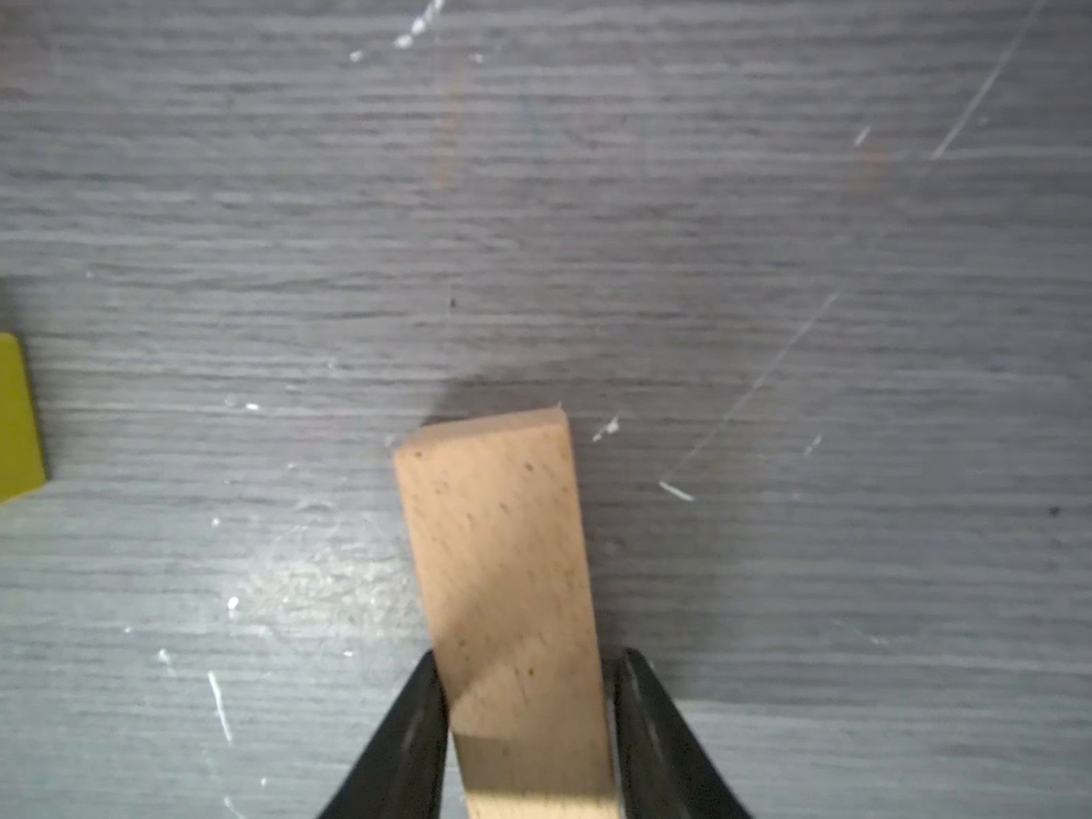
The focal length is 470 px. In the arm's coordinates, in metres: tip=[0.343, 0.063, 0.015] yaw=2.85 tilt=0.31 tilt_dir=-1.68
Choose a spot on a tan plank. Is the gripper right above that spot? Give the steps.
Tan plank: pixel (496, 532)
Going straight down, the gripper lands at: (545, 671)
Gap right in the image ≈ -0.007 m
Gap up in the image ≈ 0.034 m
Image right, in the arm's axes = (cos(yaw), sin(yaw)) = (cos(2.85), sin(2.85)) = (-0.958, 0.287)
Image up, in the arm's axes = (-sin(yaw), cos(yaw)) = (-0.287, -0.958)
Move = gap right × image right + gap up × image up = -0.007 × (-0.958, 0.287) + 0.034 × (-0.287, -0.958) = (-0.003, -0.035) m
Target = tip + move = (0.343, 0.063) + (-0.003, -0.035) = (0.340, 0.028) m
Length of the move = √((-0.003)² + (-0.035)²) = 0.035 m
Lined up (within 0.02 m)? 0.035 ≥ 0.02, so no
